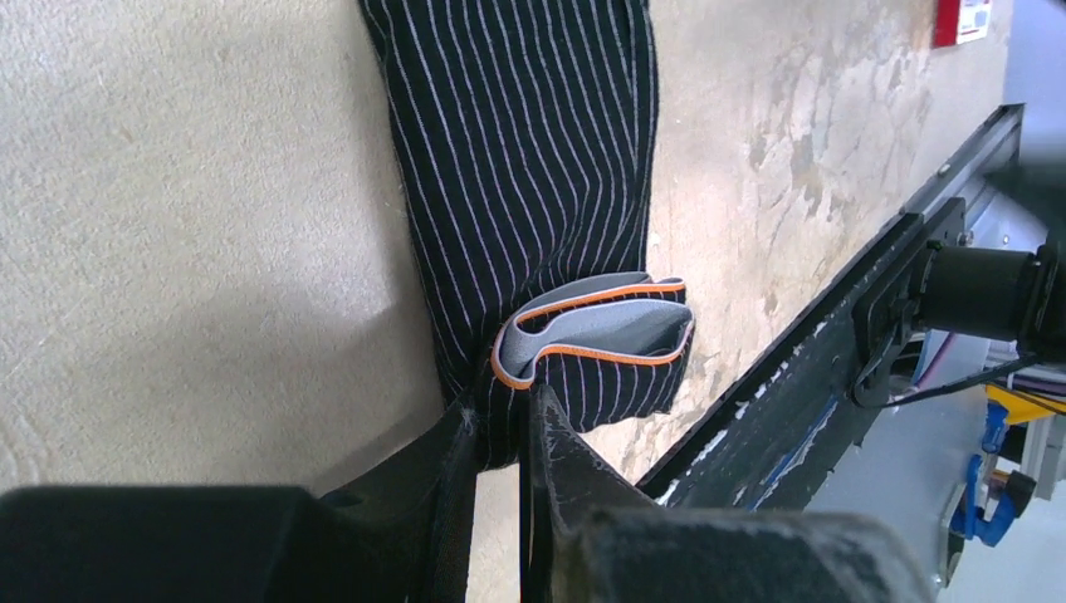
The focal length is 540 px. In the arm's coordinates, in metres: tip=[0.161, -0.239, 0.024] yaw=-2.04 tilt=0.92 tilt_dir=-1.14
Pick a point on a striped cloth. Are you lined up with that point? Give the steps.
Striped cloth: at (519, 76)
Spot straight below the gripper: (474, 381)
Gap right in the picture ~ 0.008 m
Gap up in the picture ~ 0.087 m
Picture right, in the arm's axes = (cos(yaw), sin(yaw)) = (cos(-2.04), sin(-2.04)) = (-0.452, -0.892)
Picture up, in the arm's axes = (-sin(yaw), cos(yaw)) = (0.892, -0.452)
Move = gap right * picture right + gap up * picture up = 0.008 * (-0.452, -0.892) + 0.087 * (0.892, -0.452) = (0.074, -0.046) m
New position = tip + move = (0.161, -0.239) + (0.074, -0.046) = (0.235, -0.285) m
Length of the move = sqrt(0.074**2 + (-0.046)**2) = 0.087 m
Lined up (within 0.02 m)? 0.087 >= 0.02, so no
